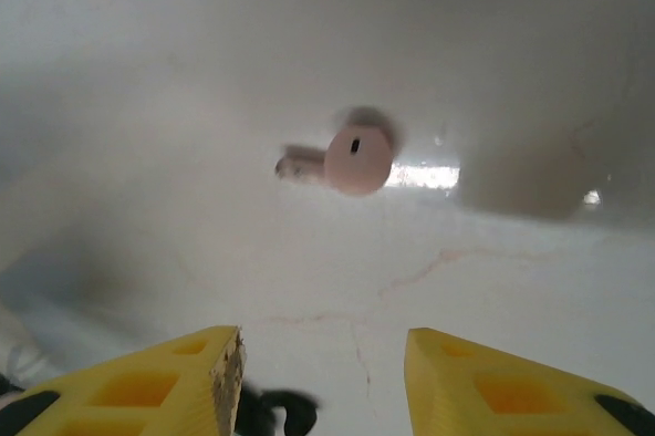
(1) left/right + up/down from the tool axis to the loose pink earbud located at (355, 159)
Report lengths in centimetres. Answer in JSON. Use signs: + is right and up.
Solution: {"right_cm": 0.7, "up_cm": 3.3}
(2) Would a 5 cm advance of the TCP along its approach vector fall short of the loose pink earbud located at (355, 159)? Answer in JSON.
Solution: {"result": false}
